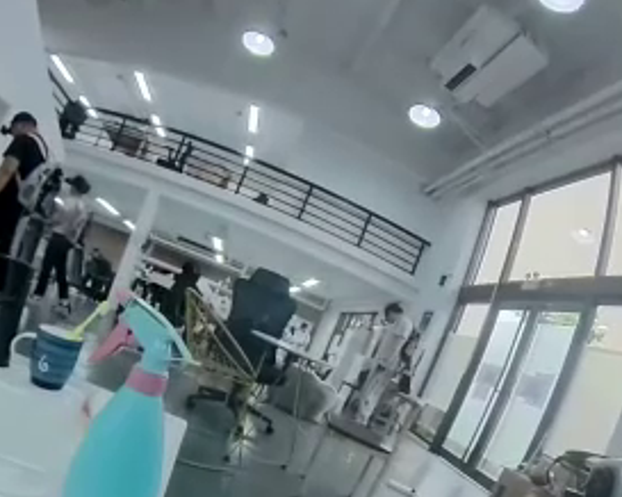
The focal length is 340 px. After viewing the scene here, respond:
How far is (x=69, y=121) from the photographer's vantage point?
5.517 metres

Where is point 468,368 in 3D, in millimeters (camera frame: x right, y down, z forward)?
(2311, 1565, 4682)

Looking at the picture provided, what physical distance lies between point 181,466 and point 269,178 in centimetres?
552.3

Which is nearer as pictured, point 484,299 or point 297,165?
point 484,299

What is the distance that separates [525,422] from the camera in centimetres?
343.2

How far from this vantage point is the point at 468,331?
5190 mm

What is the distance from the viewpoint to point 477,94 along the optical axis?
5.003 metres

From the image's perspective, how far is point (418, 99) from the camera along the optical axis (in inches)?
227.15

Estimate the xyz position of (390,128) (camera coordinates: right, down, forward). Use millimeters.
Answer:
(1377, -2079, 6278)

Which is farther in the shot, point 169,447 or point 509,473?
point 509,473

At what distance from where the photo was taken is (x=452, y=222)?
6.512 metres

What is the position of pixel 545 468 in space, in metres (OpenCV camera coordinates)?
(1.975, 1.538, 2.191)

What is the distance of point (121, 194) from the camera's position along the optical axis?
5.639 meters

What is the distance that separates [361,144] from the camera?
6.542 meters

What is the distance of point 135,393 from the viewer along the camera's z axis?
21.9 cm

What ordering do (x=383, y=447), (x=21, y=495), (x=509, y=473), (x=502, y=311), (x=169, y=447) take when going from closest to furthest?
(x=21, y=495), (x=169, y=447), (x=383, y=447), (x=509, y=473), (x=502, y=311)

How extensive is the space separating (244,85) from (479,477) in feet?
22.046

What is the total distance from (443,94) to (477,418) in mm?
4727

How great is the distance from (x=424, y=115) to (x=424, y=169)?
126.3cm

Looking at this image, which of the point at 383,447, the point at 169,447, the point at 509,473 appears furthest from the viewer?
the point at 509,473

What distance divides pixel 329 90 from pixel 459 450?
578.1 centimetres

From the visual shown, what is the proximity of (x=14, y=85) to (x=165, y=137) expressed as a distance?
3.517 m

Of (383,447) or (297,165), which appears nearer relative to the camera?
(383,447)
